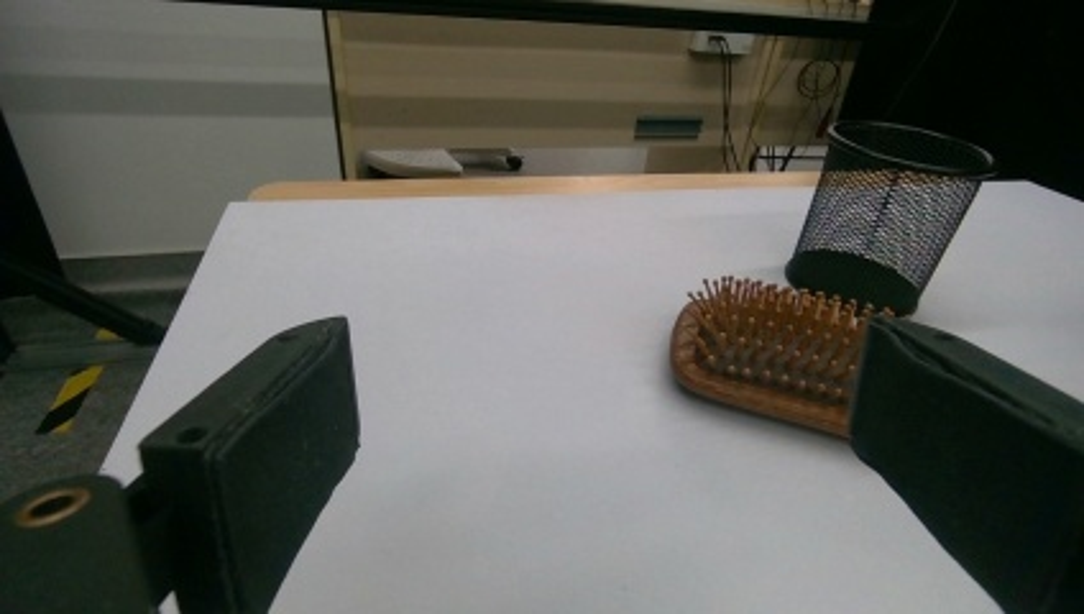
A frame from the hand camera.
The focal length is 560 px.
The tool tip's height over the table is 4.2 inches.
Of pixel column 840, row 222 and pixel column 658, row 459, pixel column 658, row 459 is lower.
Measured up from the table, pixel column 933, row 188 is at 3.4 inches.
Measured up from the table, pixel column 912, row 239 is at 2.2 inches.
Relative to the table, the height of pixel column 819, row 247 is 1.3 inches.
